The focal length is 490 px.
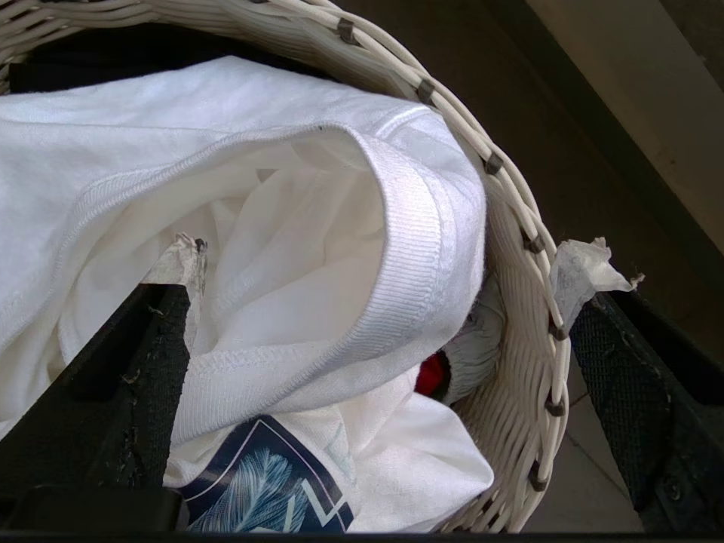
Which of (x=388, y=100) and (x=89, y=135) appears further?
(x=388, y=100)

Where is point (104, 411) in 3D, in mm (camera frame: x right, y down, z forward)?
(-38, 21, 71)

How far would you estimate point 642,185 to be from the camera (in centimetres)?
50.8

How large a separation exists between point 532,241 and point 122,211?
150 mm

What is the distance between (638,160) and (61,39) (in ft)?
1.542

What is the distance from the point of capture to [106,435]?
6.8 centimetres

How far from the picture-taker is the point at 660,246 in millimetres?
551

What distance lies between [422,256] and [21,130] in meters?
0.130

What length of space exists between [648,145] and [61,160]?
45.6 cm

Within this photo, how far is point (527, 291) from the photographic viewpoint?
0.735ft

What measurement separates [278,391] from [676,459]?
0.077 meters

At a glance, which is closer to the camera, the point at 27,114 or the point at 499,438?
the point at 27,114

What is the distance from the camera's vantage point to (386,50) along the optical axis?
18.5 cm

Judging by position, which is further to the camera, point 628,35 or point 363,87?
point 628,35

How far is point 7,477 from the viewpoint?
0.061m

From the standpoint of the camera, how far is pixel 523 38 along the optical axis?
476mm

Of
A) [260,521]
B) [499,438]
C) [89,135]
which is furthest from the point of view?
[499,438]

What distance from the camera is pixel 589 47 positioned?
40.2 cm

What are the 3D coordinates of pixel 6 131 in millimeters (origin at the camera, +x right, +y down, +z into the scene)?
(-109, -43, 146)

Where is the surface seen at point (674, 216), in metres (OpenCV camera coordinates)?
(0.310, -0.055, 0.502)

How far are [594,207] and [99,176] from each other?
20.39 inches

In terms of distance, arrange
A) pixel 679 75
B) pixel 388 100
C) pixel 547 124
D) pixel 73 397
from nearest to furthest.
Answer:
pixel 73 397 < pixel 388 100 < pixel 679 75 < pixel 547 124

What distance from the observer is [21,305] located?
0.423ft
